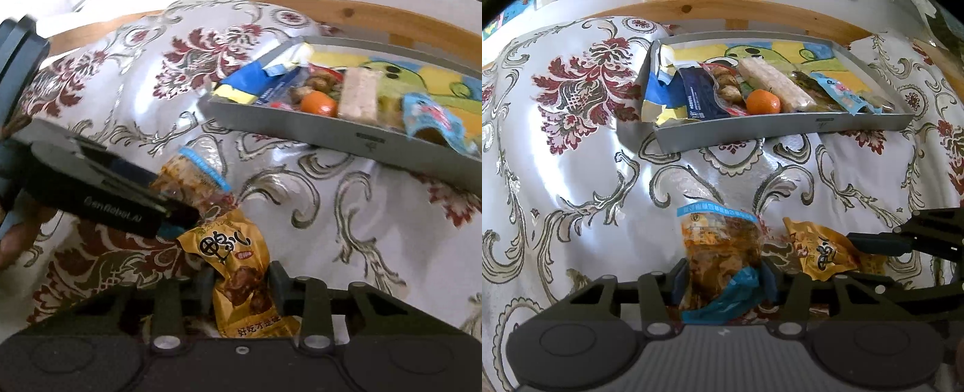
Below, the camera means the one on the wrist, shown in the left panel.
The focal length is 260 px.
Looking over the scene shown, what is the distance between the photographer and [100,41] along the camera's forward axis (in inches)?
14.37

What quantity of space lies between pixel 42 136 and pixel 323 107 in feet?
0.697

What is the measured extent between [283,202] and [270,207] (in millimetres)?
11

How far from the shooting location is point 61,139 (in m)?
0.143

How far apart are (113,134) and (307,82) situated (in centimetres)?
22.1

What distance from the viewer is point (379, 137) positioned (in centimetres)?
16.9

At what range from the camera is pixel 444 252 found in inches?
5.32

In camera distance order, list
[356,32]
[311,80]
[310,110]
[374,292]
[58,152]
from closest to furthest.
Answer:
1. [374,292]
2. [58,152]
3. [310,110]
4. [311,80]
5. [356,32]

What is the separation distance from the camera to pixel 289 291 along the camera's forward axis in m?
0.100

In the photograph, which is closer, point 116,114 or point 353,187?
point 353,187

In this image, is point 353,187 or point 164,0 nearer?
point 353,187

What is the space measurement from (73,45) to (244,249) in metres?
0.576

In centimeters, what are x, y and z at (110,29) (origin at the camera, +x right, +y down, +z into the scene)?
(-30.3, -39.1, 44.6)

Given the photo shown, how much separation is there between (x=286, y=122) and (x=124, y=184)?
0.145 meters

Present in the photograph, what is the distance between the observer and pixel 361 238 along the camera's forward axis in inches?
6.73

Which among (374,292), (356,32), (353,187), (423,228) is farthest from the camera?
(356,32)

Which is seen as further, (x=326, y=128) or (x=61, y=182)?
(x=326, y=128)

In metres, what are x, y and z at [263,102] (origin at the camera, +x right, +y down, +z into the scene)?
(0.024, -0.100, 0.259)

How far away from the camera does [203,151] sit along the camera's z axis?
253mm

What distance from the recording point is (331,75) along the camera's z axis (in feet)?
0.881

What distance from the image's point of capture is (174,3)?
0.402 metres

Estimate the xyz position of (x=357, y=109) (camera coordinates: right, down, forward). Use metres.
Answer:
(0.095, -0.072, 0.188)

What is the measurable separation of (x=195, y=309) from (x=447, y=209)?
183mm
